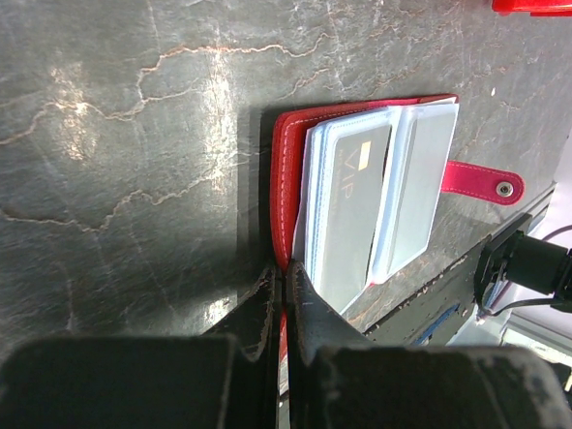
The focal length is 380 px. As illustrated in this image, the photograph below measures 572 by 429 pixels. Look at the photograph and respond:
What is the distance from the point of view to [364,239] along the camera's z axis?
0.578 ft

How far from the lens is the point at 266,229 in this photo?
0.143 m

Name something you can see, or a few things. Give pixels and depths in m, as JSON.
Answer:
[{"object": "grey card", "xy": [346, 215], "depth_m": 0.156}]

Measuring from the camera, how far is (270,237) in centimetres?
14.5

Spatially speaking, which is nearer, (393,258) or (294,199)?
(294,199)

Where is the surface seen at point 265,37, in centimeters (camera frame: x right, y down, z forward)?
(-0.6, -5.3, 11.4)

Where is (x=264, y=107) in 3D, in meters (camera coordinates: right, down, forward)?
(-0.007, -0.034, 0.123)

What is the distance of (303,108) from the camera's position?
13.6 centimetres

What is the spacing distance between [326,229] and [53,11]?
0.105m

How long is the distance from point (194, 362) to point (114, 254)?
0.078m

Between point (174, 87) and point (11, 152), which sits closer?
point (11, 152)

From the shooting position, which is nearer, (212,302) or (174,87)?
(174,87)

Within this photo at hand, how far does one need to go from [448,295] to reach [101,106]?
1.190 feet

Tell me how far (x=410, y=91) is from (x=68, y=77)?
15.7 centimetres

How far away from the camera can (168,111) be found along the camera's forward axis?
0.099 metres

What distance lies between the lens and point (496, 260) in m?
0.436

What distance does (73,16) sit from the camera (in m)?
0.078

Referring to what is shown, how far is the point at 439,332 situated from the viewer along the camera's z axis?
1.248 ft
